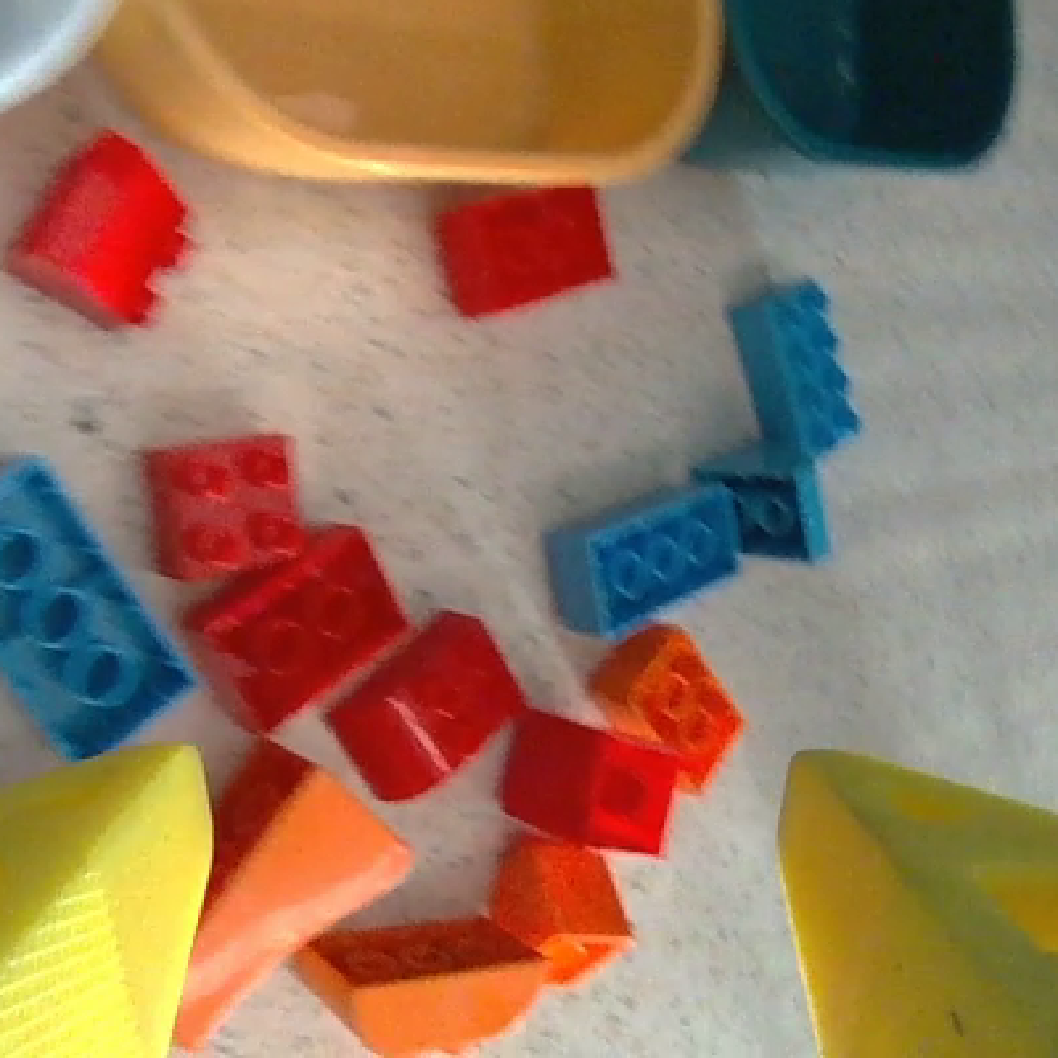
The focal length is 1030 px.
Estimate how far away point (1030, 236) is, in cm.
51.2
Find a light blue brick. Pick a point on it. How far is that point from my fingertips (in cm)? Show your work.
Where the fingertips would meet: pixel (492, 800), depth ~ 9.3 cm
Light blue brick: pixel (786, 342), depth ~ 36.8 cm
Ahead = object depth - fingertip depth = 36.8 - 9.3 = 27.5 cm
Right of the fingertips ~ 10.9 cm
Down from the fingertips ~ -6.3 cm
Straight-line distance = sqrt(ahead**2 + right**2 + down**2) = sqrt(27.5**2 + 10.9**2 + (-6.3)**2) = 30.2 cm
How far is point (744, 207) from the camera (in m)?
0.384
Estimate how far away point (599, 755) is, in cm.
28.4
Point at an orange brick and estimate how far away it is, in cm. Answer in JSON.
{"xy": [435, 985], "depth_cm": 26.1}
